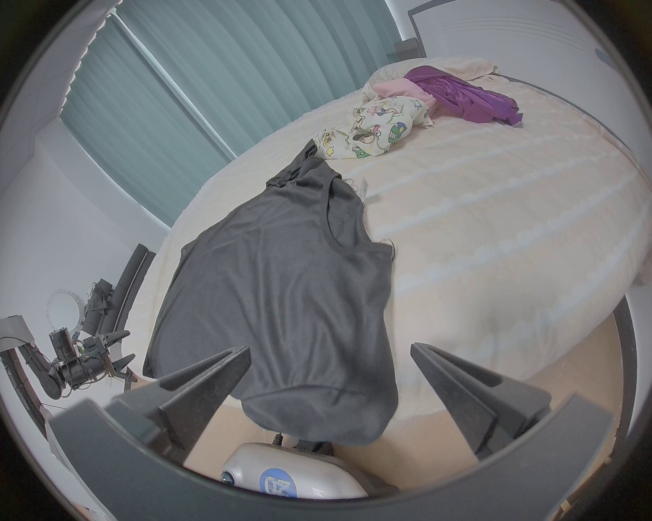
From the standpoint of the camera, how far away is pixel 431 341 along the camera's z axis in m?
0.12

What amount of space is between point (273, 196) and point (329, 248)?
0.773 ft

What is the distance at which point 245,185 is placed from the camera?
0.56m

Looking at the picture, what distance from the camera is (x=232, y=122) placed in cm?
118.8

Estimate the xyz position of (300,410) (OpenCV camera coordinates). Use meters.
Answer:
(-0.023, 0.135, 0.129)

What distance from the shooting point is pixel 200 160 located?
4.586 ft

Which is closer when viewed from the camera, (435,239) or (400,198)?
(435,239)

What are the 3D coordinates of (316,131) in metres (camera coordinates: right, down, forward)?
(-0.034, -0.490, 0.573)

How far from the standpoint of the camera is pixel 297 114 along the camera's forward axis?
1.23m

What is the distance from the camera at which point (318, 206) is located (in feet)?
0.91

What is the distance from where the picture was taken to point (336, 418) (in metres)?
0.12

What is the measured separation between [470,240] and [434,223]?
4.5 cm

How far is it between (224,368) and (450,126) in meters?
0.49

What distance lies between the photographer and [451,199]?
18.2 cm

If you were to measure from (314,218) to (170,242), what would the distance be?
987 millimetres

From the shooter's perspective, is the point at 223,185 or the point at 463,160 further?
the point at 223,185

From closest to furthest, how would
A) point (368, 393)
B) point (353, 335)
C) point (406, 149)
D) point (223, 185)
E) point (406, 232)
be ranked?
point (368, 393) < point (353, 335) < point (406, 232) < point (406, 149) < point (223, 185)

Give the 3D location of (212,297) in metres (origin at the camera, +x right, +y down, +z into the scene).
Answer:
(-0.204, 0.067, 0.282)

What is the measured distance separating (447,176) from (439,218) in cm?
8.4

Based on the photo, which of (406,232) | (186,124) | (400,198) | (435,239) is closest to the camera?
(435,239)

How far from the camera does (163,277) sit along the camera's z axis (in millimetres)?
530

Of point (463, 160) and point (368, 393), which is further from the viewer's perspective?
point (463, 160)

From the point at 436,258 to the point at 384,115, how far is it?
0.29 meters
